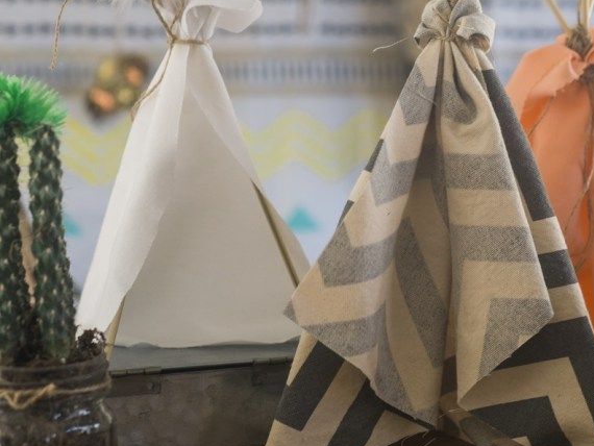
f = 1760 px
I'd like the distance from the camera to the small hanging ornament. [centimeters] Return JSON. -> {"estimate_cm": 131.2}
please estimate depth for the spot at x=21, y=364
[centimeters] Return JSON. -> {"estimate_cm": 82.7}
Give the depth of the spot at x=460, y=121 relative to the camera. [centimeters] Return JSON. -> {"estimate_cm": 89.4}
Is the gap between the camera and the spot at x=226, y=342 smaller than 50 centimeters? Return JSON. -> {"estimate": false}
Based on this photo, what's the distance between the small hanging ornament at x=116, y=83 and the spot at x=21, y=364? [centimeters] Return JSON. -> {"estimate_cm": 50.1}
Checking: how far is the spot at x=226, y=342 from the spot at x=460, y=121? [centimeters] Return JSON. -> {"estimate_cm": 16.6}
Checking: how far is the spot at x=190, y=48 from my camera right now? [centimeters] Return JSON. -> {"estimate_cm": 93.4}
